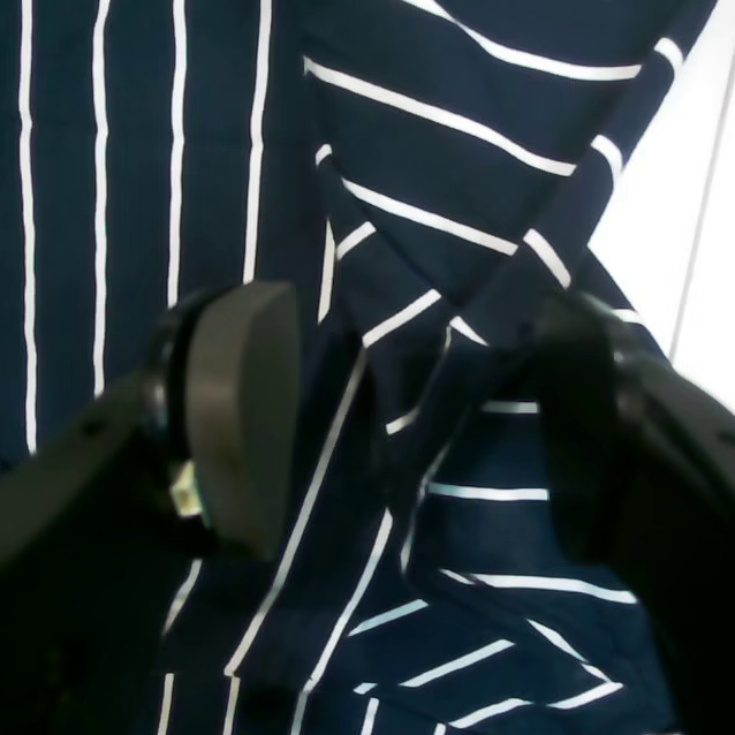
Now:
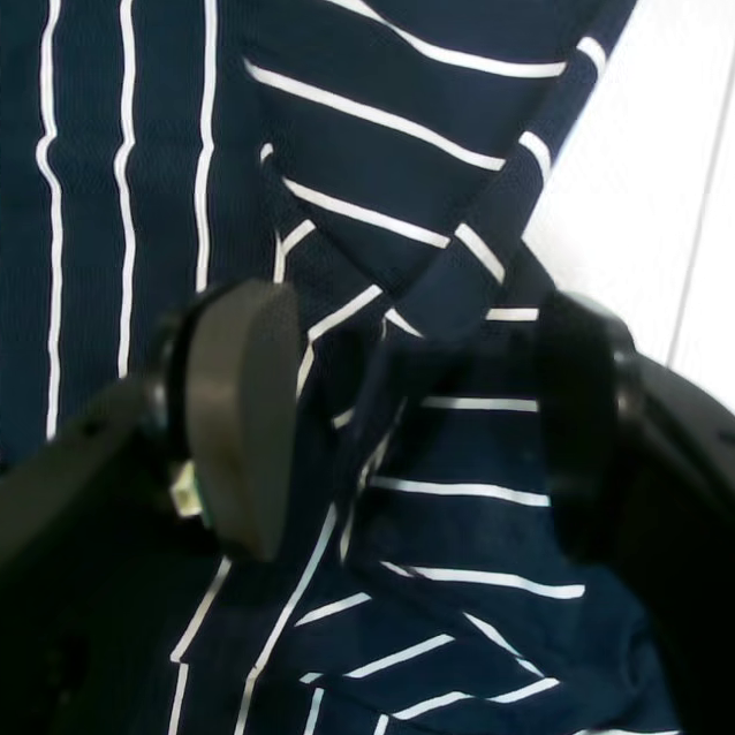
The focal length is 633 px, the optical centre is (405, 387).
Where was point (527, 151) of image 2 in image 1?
[599, 156]
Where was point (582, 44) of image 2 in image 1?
[659, 46]
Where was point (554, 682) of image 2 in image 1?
[618, 687]
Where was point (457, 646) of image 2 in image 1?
[518, 653]
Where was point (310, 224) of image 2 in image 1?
[370, 227]
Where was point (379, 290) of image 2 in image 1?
[438, 296]
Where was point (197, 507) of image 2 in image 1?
on the gripper
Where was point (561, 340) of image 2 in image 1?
on the gripper
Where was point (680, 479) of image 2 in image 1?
on the gripper
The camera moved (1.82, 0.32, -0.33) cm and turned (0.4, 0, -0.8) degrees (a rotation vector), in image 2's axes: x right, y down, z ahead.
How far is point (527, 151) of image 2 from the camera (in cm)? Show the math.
Same point in image 1: (599, 156)
Lens distortion: small
Without the rotation = (599, 156) rotated by (-0.4, 0, 0.8) degrees = (602, 164)
Parallax in x = 602 - 527 = 75 px
Pixels from centre = 602 - 405 = 197 px
Depth = (focal length * move right - pixels from centre * move ahead) / parallax = (633 * 1.82 - 197 * (-0.33)) / 75 = (1152.06 - (-65.01)) / 75 = 1217.07 / 75 = 16.2 cm
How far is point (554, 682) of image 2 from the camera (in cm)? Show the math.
Same point in image 1: (618, 687)
Lens distortion: small
Without the rotation = (618, 687) rotated by (-0.4, 0, 0.8) degrees = (614, 695)
Parallax in x = 614 - 554 = 60 px
Pixels from centre = 614 - 405 = 209 px
Depth = (focal length * move right - pixels from centre * move ahead) / parallax = (633 * 1.82 - 209 * (-0.33)) / 60 = (1152.06 - (-68.97)) / 60 = 1221.03 / 60 = 20.4 cm
